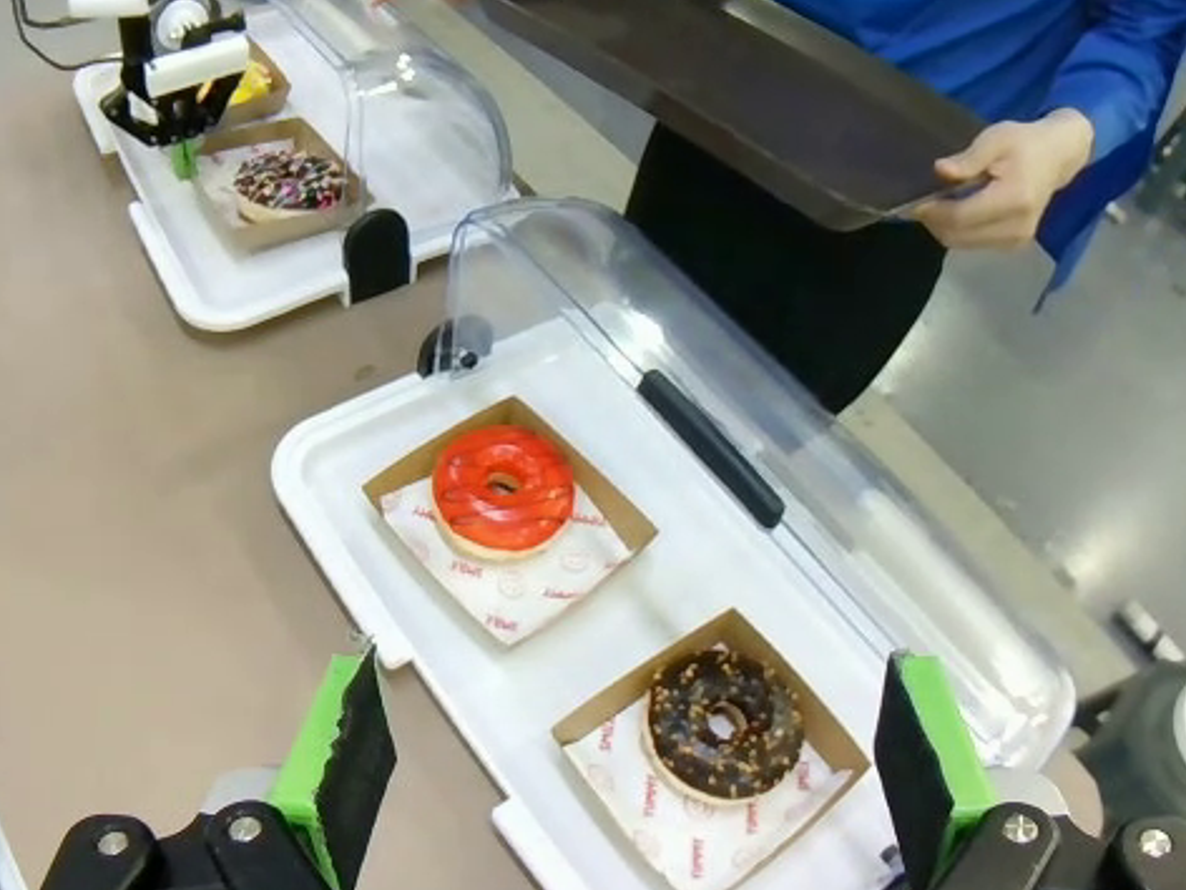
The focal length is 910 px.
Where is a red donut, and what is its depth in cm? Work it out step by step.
Location: (503, 486)
Endpoints: (433, 491), (574, 491)
Size in pixels = 574 − 433 = 141 px
Actual size ≈ 8.8 cm
Distance from the camera = focal length × actual size ÷ size in pixels = 910 × 8.8 ÷ 141 = 56.8 cm
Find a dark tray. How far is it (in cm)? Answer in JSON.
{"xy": [827, 126], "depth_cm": 60.9}
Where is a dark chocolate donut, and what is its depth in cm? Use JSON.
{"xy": [704, 687], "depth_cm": 50.6}
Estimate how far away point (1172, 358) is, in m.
2.460
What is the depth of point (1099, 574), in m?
1.871
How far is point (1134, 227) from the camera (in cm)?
288.4
